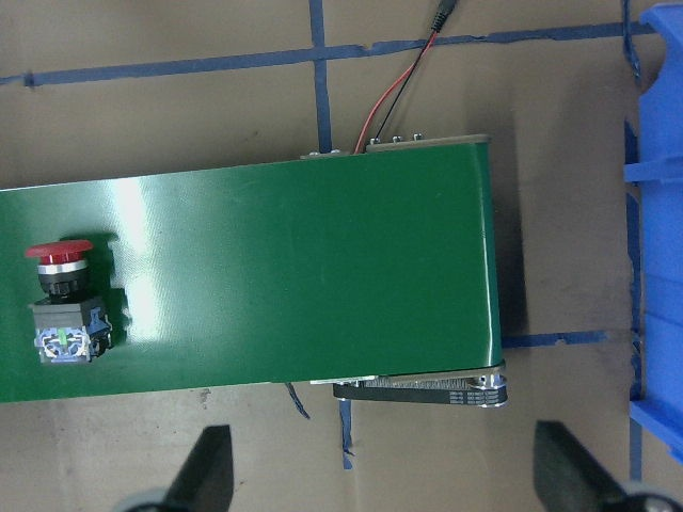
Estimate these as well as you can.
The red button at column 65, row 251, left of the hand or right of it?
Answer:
From what I can see, left.
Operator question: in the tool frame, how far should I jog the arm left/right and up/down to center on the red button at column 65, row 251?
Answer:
You'd move 0.196 meters left and 0.042 meters up.
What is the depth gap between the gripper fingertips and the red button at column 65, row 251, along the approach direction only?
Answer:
It's 0.173 meters.
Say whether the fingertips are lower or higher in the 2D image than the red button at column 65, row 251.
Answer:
In the 2D image, the fingertips appear lower than the red button at column 65, row 251.
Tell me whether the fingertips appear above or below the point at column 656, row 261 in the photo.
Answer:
The fingertips appear below the point at column 656, row 261 in the photo.
